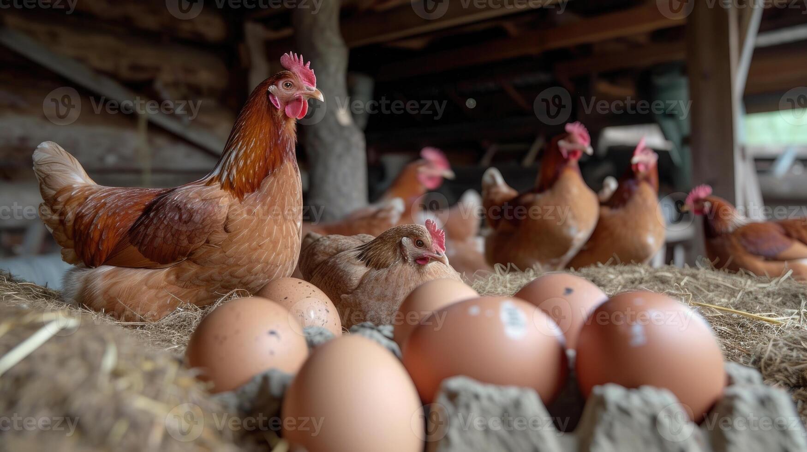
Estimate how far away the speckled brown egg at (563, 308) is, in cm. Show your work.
Endpoints: (516, 291), (574, 349)
Actual span ≈ 3.5 cm
Span in pixels = sqrt((574 - 516)^2 + (349 - 291)^2) = 82 px
Focal length ≈ 780 px
Depth = focal length * actual span / span in pixels = 780 * 3.5 / 82 = 33.3 cm
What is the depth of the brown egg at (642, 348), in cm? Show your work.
Endpoints: (575, 364), (725, 364)
Actual span ≈ 5.3 cm
Span in pixels = 725 - 575 = 150 px
Depth = focal length * actual span / span in pixels = 780 * 5.3 / 150 = 27.6 cm
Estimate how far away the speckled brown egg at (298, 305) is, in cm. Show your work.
Endpoints: (269, 282), (342, 332)
Actual span ≈ 4.2 cm
Span in pixels = sqrt((342 - 269)^2 + (332 - 282)^2) = 88 px
Depth = focal length * actual span / span in pixels = 780 * 4.2 / 88 = 37.2 cm
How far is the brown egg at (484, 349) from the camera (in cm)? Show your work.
Endpoints: (400, 349), (565, 348)
Actual span ≈ 5.9 cm
Span in pixels = sqrt((565 - 400)^2 + (349 - 348)^2) = 165 px
Depth = focal length * actual span / span in pixels = 780 * 5.9 / 165 = 27.9 cm
